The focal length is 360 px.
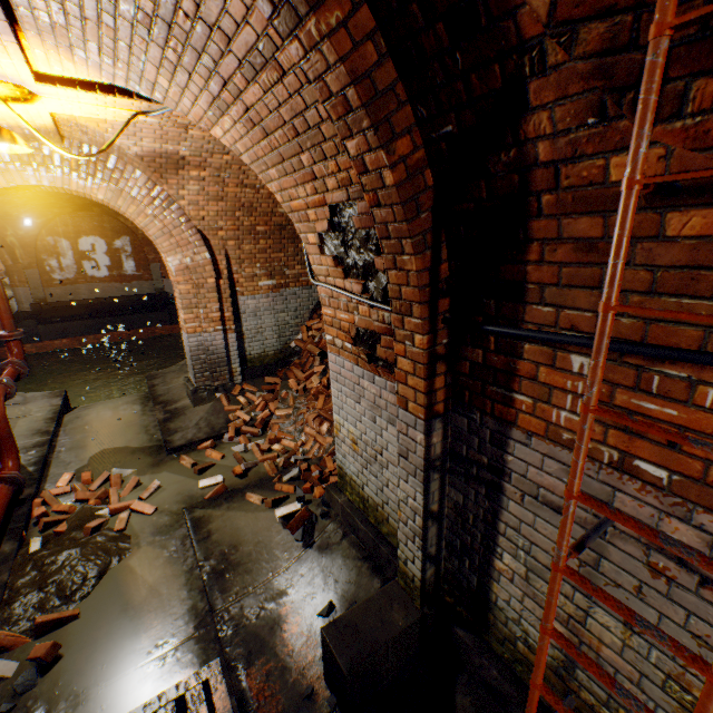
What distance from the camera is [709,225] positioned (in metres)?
1.03

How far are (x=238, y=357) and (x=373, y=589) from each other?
5.69 m

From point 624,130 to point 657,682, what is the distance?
219 cm

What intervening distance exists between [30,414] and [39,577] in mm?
4889

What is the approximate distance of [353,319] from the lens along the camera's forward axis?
2.94m

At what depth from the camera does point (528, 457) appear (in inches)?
72.3

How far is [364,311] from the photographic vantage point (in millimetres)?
2770

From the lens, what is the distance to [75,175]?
213 inches

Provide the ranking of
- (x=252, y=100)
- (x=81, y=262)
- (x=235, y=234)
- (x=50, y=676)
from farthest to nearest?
(x=81, y=262), (x=235, y=234), (x=50, y=676), (x=252, y=100)

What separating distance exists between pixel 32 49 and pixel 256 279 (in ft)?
15.3

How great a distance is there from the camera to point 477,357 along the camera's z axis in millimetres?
1956

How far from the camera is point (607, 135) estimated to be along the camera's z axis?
1.10m

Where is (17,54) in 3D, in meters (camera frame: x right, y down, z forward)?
(-2.60, -2.32, 2.74)

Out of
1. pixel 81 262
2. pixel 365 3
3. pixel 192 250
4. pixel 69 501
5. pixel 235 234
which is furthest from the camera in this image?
pixel 81 262

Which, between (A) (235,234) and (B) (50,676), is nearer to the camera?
(B) (50,676)

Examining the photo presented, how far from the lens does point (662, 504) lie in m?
1.38

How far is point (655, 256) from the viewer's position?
3.83 feet

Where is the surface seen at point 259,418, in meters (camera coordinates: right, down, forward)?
(-1.86, 1.18, 6.80)

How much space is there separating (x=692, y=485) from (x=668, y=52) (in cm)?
137

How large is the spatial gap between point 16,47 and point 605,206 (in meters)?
4.08

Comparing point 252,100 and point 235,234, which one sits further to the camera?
point 235,234

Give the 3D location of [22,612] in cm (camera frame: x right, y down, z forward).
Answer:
(-312, 239, 333)
